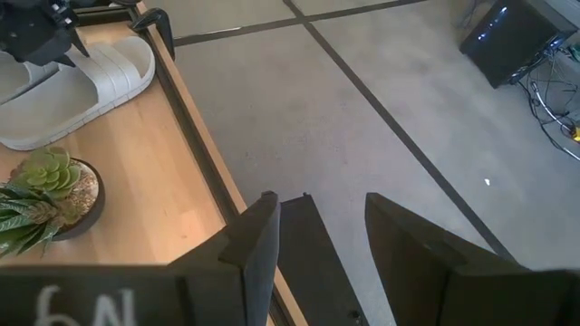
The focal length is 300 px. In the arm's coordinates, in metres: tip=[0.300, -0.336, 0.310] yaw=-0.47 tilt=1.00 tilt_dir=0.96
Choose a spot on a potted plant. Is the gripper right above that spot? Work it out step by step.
Potted plant: pixel (53, 191)
Going straight down, the gripper lands at: (239, 322)
Gap right in the picture ≈ -0.229 m
Gap up in the picture ≈ 0.113 m
Picture right, in the arm's axes = (cos(yaw), sin(yaw)) = (cos(-0.47), sin(-0.47)) = (0.892, -0.453)
Picture up, in the arm's axes = (-sin(yaw), cos(yaw)) = (0.453, 0.892)
Move = gap right × picture right + gap up × picture up = -0.229 × (0.892, -0.453) + 0.113 × (0.453, 0.892) = (-0.153, 0.205) m
New position = tip + move = (0.300, -0.336) + (-0.153, 0.205) = (0.147, -0.131) m
Length of the move = √((-0.153)² + 0.205²) = 0.256 m
Lined up (within 0.02 m)? 0.256 ≥ 0.02, so no
